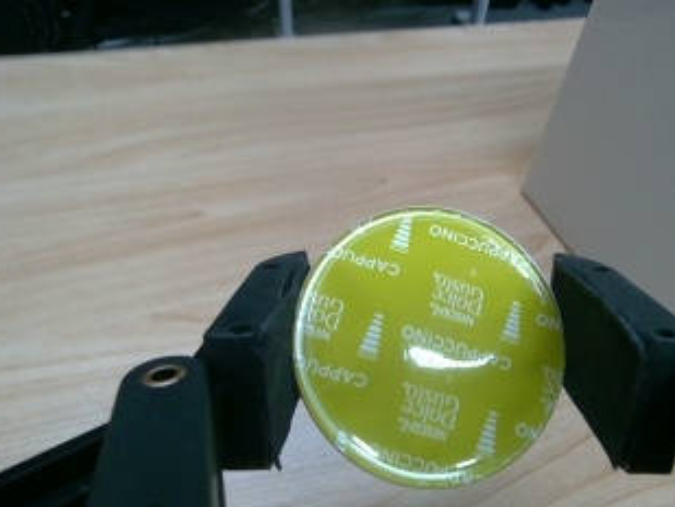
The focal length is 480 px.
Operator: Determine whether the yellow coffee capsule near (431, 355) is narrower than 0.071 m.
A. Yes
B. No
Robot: A
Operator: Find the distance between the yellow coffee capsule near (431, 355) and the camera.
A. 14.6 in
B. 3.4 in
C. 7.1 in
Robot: B
